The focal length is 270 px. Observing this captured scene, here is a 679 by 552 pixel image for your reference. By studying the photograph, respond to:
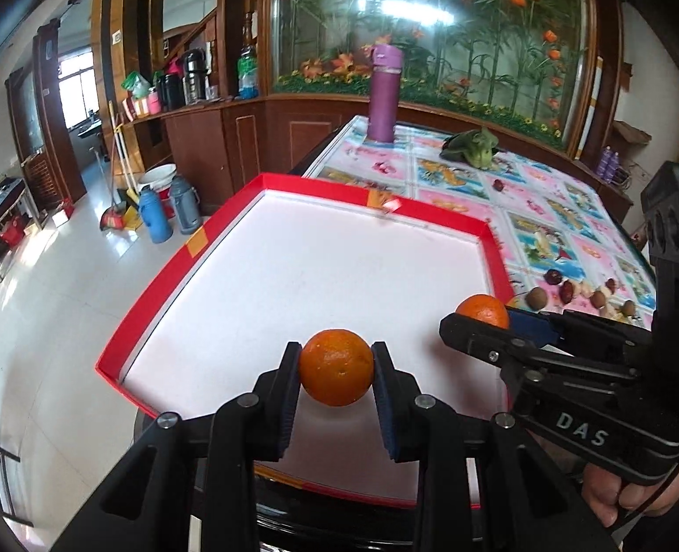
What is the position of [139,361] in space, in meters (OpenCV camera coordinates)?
(-0.142, 0.060, 0.146)

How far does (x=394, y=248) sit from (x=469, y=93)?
139.1 centimetres

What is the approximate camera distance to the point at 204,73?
1.156 m

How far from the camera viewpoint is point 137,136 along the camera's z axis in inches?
50.25

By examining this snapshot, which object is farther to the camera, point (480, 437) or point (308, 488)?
point (308, 488)

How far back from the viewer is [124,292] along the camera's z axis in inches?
44.08

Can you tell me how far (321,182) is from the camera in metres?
0.281

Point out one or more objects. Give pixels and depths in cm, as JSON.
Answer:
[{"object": "orange", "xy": [335, 366], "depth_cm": 10.1}, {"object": "red-rimmed tray", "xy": [171, 273], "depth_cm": 18.1}]

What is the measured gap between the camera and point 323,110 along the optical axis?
1190mm

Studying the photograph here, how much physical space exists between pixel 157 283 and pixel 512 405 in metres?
0.222

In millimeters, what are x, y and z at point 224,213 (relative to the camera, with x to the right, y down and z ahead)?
(-110, -60, 238)

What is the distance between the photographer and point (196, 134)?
119.4cm

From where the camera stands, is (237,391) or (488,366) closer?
(237,391)

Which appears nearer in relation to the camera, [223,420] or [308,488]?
[223,420]

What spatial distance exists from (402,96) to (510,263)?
1.276 meters

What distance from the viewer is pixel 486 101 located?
1.062m

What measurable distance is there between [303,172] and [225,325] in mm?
279

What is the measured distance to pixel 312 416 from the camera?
137mm
